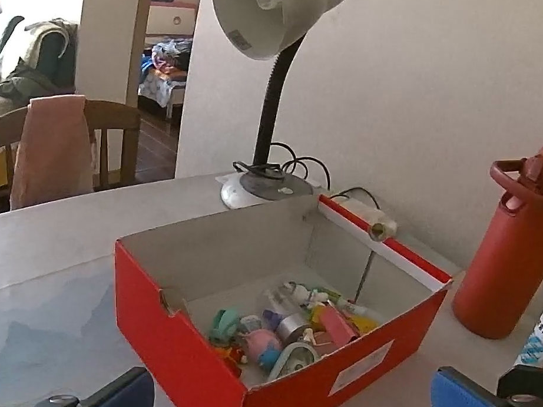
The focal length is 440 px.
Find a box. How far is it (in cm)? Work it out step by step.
Location: (178, 273)
Edge pixels: (222, 212), (351, 396)
Size in pixels = √((351 - 222)² + (396 - 212)²) = 225 px
Physical size ≈ 23.0 cm
Depth = focal length × physical size / size in pixels = 440 × 23.0 / 225 = 45.0 cm
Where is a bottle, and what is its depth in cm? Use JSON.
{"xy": [528, 228], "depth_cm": 45.7}
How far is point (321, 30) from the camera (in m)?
0.82
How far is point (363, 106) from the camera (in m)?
0.81
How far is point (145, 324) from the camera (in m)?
0.37
